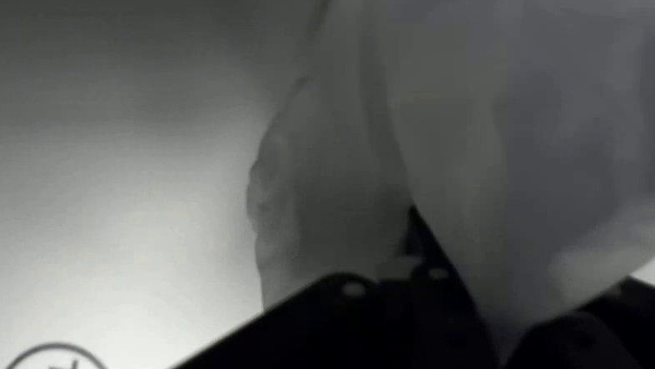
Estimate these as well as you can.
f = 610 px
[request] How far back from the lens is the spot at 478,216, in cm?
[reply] 12
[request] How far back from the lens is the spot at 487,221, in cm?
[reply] 12
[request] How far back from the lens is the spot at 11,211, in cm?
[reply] 19
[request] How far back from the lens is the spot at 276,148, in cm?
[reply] 18
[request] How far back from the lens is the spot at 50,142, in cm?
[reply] 19
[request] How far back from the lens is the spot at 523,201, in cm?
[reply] 12
